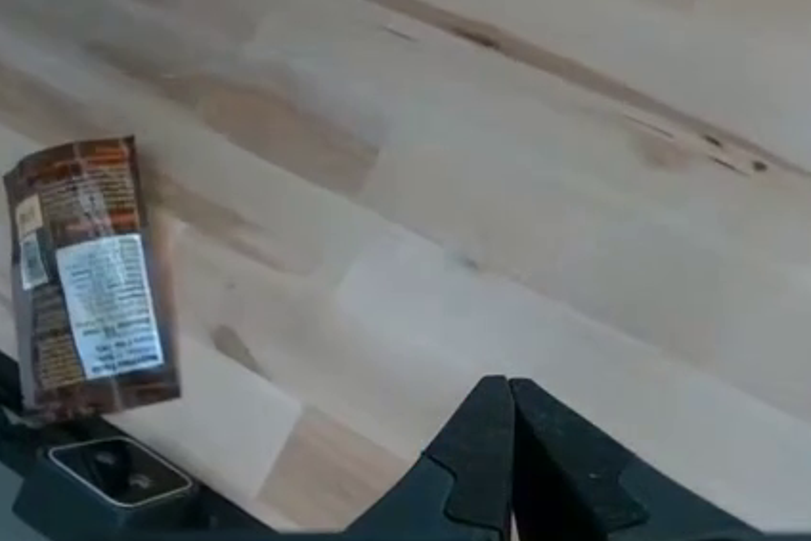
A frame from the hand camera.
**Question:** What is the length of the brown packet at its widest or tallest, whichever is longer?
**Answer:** 12.7 cm.

